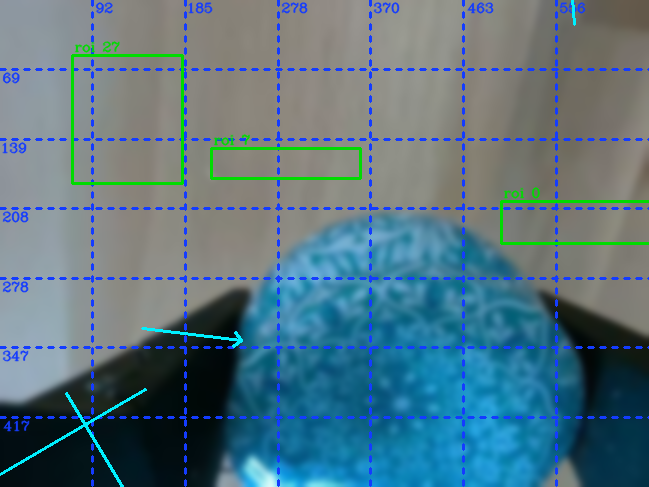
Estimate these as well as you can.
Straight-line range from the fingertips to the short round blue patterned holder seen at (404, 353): 3.5 cm.
